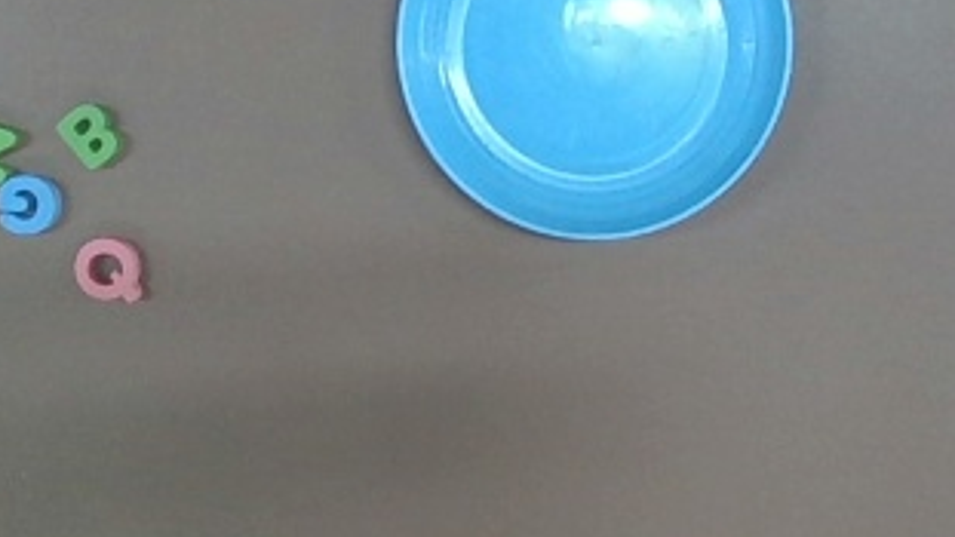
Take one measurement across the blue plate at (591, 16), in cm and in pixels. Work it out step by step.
Actual size ≈ 19.8 cm
Edges: (397, 41), (790, 41)
Size in the image = 790 - 397 = 393 px
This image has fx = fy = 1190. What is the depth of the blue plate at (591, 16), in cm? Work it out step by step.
Depth = focal length * actual size / size in the image = 1190 * 19.8 / 393 = 60.0 cm
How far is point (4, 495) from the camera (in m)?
0.640
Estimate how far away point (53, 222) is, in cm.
62.7
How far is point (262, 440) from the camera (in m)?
0.635
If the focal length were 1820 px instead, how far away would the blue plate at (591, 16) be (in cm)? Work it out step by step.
Depth = focal length * actual size / size in the image = 1820 * 19.8 / 393 = 91.7 cm
